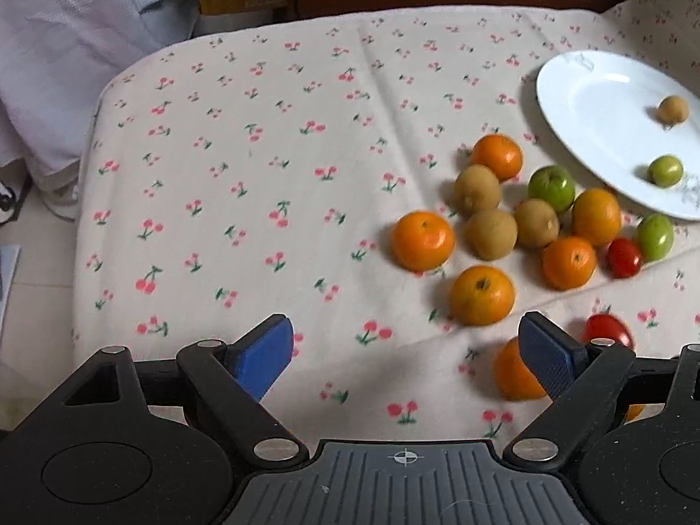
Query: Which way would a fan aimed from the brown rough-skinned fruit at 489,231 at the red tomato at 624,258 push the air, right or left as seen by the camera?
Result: Right
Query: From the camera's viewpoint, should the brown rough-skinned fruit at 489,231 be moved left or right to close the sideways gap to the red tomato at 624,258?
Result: Right
